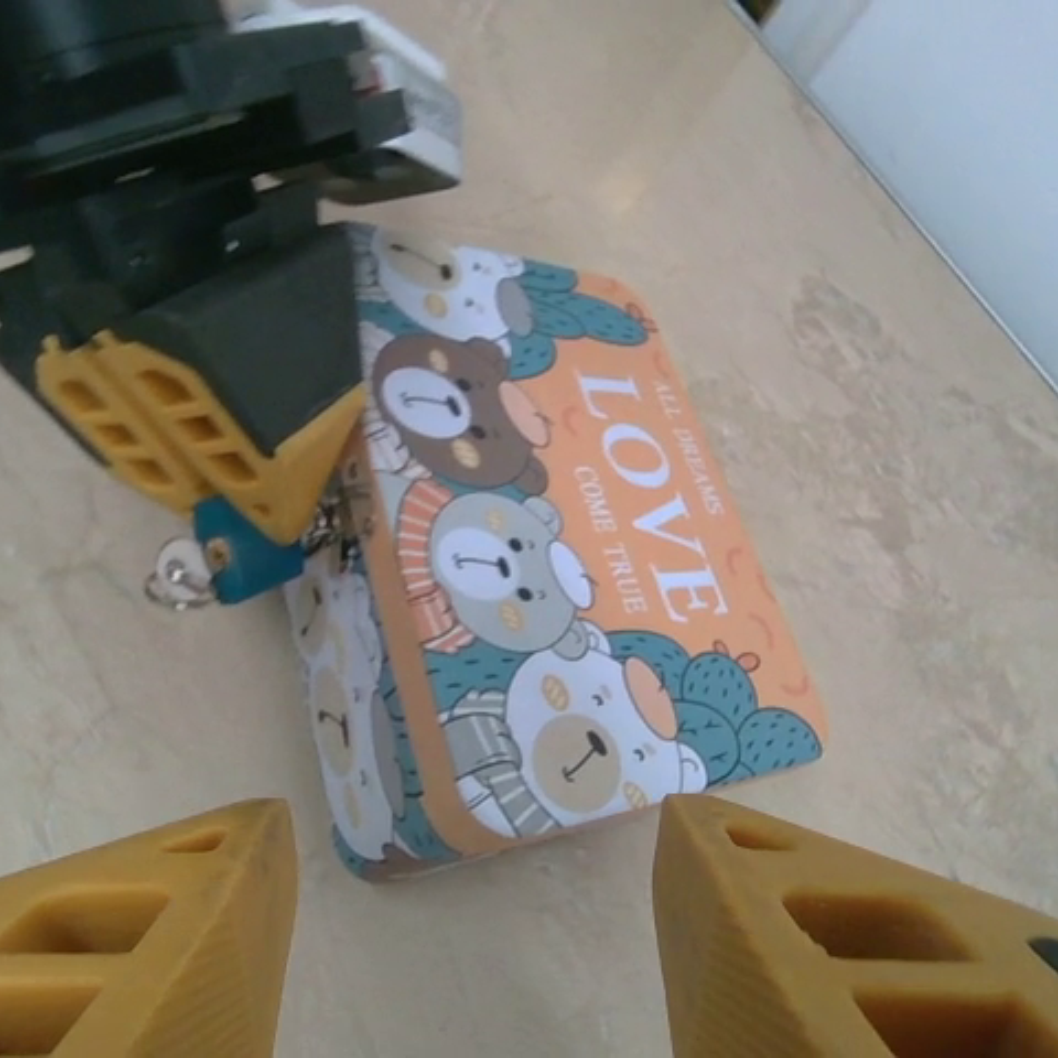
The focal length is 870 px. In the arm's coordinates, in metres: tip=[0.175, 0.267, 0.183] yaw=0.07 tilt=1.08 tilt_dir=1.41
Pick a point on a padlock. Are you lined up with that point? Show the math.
Padlock: pixel (247, 558)
Where the gripper would land if lowered straight down: (227, 973)
Gap right in the picture ~ -0.020 m, after correcting for the viewing angle (in raw pixels, the point is right of the landing spot)
Gap up in the picture ~ 0.077 m
Picture right, in the arm's axes = (cos(yaw), sin(yaw)) = (cos(0.07), sin(0.07)) = (0.998, 0.070)
Picture up, in the arm's axes = (-sin(yaw), cos(yaw)) = (-0.070, 0.998)
Move = gap right * picture right + gap up * picture up = -0.020 * (0.998, 0.070) + 0.077 * (-0.070, 0.998) = (-0.025, 0.075) m
Target = tip + move = (0.175, 0.267) + (-0.025, 0.075) = (0.150, 0.342) m
Length of the move = sqrt((-0.025)**2 + 0.075**2) = 0.079 m
Lined up (within 0.02 m)? 0.079 >= 0.02, so no
